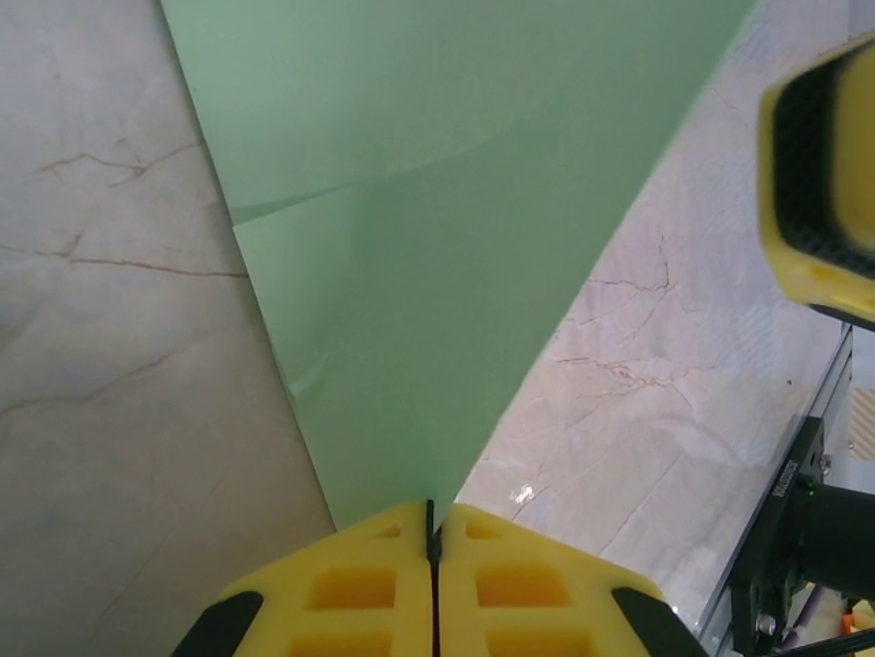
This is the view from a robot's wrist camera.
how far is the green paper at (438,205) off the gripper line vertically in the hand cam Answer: up: 1.8 in
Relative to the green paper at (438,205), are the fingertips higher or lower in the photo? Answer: lower
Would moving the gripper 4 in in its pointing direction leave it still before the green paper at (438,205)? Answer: no
